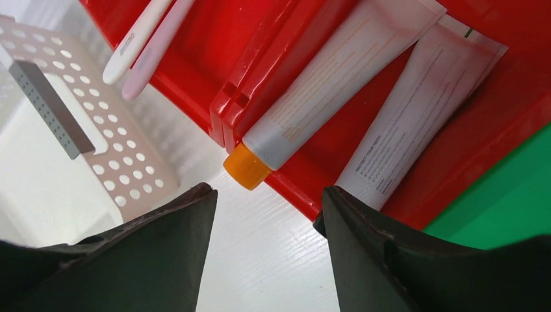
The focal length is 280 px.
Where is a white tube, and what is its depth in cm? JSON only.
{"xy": [456, 55], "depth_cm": 17.6}
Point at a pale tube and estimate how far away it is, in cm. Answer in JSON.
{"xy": [387, 24], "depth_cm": 18.0}
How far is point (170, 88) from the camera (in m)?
0.209
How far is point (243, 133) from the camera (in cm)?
17.5
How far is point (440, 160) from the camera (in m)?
0.151
